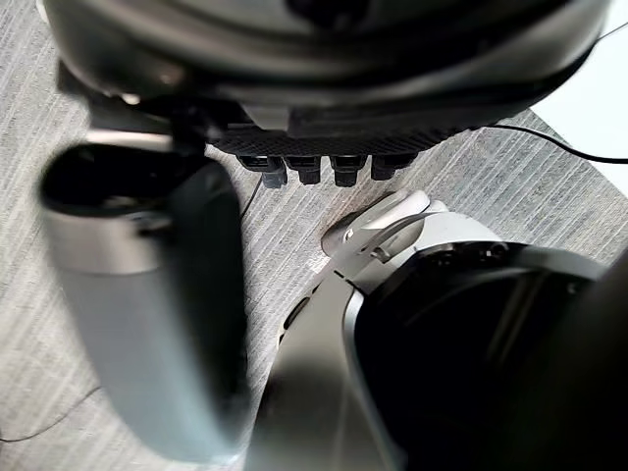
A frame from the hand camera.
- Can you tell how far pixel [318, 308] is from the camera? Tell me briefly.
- 0.133 metres.
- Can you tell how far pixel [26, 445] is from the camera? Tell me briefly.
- 0.767 metres.
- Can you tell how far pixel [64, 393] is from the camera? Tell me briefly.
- 0.741 metres.
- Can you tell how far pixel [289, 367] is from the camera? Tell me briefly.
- 0.109 metres.
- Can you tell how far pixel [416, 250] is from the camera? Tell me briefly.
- 0.160 metres.
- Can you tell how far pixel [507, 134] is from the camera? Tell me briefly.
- 0.632 metres.
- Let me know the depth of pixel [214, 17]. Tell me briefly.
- Estimated at 0.036 metres.
